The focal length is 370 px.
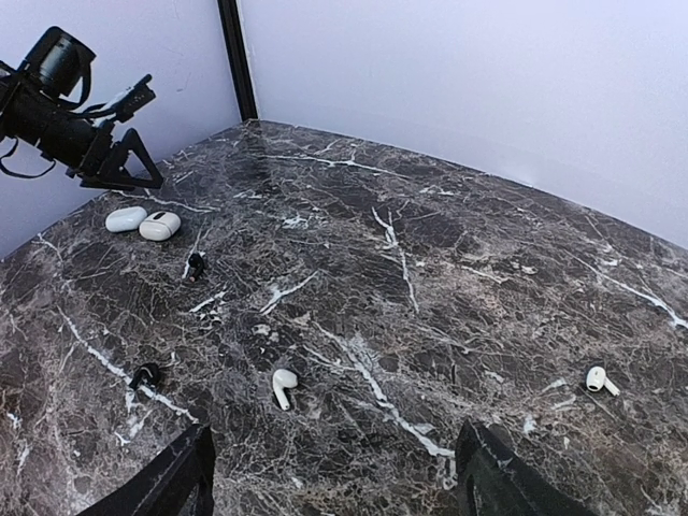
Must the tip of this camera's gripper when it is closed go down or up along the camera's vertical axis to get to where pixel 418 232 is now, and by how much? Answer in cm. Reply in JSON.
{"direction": "up", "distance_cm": 8.0}

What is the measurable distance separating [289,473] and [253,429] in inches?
1.68

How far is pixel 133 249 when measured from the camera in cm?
42.2

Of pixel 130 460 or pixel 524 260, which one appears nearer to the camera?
pixel 130 460

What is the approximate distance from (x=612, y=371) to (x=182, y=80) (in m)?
0.833

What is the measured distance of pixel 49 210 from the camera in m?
0.538

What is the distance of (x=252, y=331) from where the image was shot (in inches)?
12.02

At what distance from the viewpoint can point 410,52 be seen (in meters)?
0.482

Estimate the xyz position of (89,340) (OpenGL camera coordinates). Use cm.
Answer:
(-24.5, -8.2, -30.8)

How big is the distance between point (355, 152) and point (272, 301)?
32.2 cm

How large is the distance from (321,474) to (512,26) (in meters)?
0.513

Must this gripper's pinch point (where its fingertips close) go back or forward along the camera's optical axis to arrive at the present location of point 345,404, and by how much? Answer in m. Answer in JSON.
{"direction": "forward", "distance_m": 0.151}

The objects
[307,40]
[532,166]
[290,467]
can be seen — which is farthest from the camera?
[307,40]

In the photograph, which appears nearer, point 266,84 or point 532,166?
point 532,166

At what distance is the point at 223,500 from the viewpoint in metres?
0.194

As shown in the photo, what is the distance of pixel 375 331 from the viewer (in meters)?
0.292

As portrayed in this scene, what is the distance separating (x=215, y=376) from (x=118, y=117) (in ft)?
1.082

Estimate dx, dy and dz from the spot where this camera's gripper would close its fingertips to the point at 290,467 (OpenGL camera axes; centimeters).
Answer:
(-2.8, -8.3, -11.8)

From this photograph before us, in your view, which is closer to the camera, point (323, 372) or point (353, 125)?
point (323, 372)

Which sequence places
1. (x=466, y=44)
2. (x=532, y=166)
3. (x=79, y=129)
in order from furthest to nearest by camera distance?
(x=532, y=166)
(x=466, y=44)
(x=79, y=129)

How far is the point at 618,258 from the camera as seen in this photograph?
0.321 metres

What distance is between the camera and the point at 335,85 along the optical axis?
610mm

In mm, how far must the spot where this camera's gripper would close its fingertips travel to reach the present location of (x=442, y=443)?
155

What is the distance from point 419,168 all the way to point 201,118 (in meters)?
0.505

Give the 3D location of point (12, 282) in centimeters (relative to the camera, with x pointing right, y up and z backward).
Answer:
(-47.4, -3.5, -39.9)

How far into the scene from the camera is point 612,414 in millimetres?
200

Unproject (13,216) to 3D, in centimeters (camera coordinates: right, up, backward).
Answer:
(-57.3, 7.5, -48.3)
